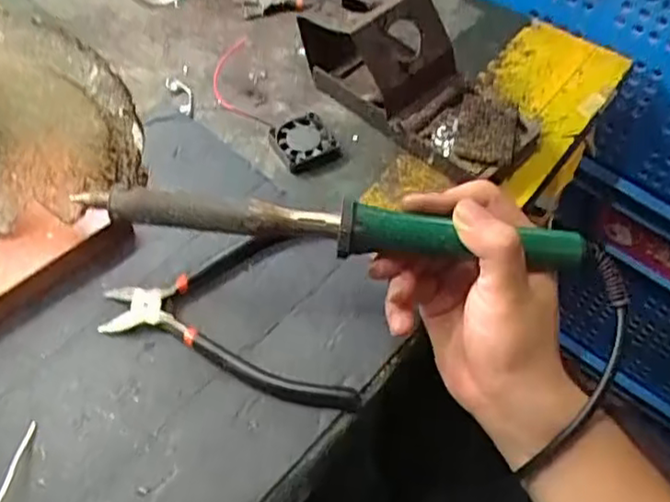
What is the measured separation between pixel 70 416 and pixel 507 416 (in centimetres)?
23.4

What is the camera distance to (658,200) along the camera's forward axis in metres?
0.64

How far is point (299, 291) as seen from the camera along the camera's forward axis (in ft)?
1.36

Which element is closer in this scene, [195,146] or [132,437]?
[132,437]

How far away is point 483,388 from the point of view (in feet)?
1.17

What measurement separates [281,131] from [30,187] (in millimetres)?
175

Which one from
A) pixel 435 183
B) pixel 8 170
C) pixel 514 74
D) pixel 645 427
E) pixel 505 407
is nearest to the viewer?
pixel 505 407

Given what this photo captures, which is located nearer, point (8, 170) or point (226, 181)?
point (8, 170)

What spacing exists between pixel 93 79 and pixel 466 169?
250 mm

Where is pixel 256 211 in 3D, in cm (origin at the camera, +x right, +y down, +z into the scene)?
(-4.1, -2.0, 34.6)

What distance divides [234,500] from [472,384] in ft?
0.46

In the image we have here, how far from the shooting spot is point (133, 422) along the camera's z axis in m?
0.36

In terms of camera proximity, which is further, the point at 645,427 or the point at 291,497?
the point at 645,427

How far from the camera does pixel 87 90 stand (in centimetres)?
33.0

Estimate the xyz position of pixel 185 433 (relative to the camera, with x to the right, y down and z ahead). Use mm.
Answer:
(-81, 98, 360)

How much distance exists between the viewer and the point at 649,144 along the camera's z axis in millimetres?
622

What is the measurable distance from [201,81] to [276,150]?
0.318ft

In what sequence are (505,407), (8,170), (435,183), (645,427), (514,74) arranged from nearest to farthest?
(505,407), (8,170), (435,183), (514,74), (645,427)

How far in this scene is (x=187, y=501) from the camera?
34.1 cm

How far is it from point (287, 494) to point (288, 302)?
0.369 feet

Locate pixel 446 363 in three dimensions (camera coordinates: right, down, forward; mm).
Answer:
(64, 65, 389)

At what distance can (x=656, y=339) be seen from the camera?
76.7 cm

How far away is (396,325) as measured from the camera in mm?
360
